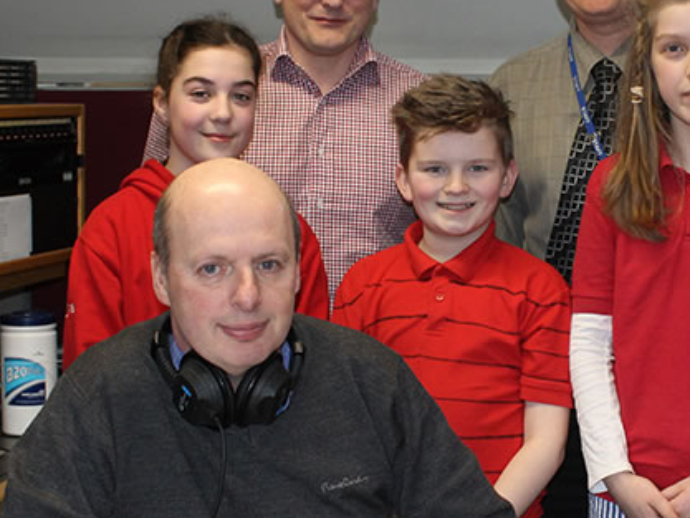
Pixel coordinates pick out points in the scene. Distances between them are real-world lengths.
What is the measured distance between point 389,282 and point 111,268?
0.46 meters

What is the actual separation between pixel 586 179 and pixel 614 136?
163 millimetres

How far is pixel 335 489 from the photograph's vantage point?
1797 mm

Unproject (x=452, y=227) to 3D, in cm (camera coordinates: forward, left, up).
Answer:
(231, -18, 5)

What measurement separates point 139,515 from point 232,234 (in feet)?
1.21

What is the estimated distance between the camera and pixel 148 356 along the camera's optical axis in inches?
71.0

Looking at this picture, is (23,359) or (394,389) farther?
(23,359)

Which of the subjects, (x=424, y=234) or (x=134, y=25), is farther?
(x=134, y=25)

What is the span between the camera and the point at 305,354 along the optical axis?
1.83m

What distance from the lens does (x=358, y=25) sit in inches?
107

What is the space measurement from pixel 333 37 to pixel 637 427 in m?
0.99

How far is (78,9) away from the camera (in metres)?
4.04

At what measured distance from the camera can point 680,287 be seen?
216 centimetres

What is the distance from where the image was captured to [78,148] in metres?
3.80

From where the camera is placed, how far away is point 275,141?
9.09 feet

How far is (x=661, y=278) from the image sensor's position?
7.13 feet

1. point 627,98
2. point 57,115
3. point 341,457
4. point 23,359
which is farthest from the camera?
point 57,115

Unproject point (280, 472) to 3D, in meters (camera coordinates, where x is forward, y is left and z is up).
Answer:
(1.79, 0.08, -0.27)

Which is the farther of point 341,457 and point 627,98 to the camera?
point 627,98

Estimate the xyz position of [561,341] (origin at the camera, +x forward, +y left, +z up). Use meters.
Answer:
(2.29, -0.36, -0.14)

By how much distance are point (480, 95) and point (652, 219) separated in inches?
14.8

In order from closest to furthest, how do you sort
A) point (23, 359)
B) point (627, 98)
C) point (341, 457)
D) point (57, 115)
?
1. point (341, 457)
2. point (627, 98)
3. point (23, 359)
4. point (57, 115)

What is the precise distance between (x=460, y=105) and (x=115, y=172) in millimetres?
1964
